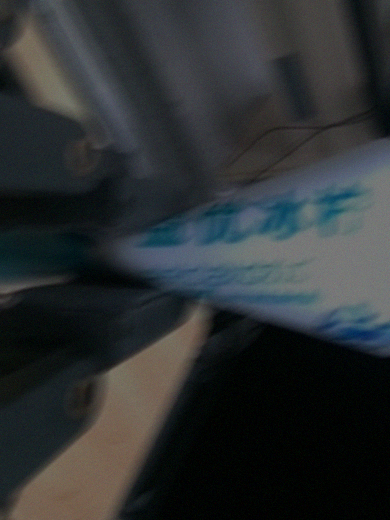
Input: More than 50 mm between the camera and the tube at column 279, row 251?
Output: Yes.
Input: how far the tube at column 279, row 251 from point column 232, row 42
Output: Roughly 1842 mm.
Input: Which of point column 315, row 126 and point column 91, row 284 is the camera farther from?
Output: Point column 315, row 126 is farther.
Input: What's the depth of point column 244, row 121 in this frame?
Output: 1817 mm.
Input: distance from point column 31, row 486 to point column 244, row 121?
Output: Roughly 1632 mm.
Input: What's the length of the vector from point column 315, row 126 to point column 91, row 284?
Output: Roughly 1425 mm.
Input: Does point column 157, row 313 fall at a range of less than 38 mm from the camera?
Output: No.
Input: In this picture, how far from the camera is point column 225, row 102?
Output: Around 1693 mm.
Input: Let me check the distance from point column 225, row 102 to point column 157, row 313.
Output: I get 1716 mm.
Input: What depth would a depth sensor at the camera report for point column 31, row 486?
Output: 397 mm from the camera.
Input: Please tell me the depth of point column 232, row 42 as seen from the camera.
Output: Depth: 1714 mm.
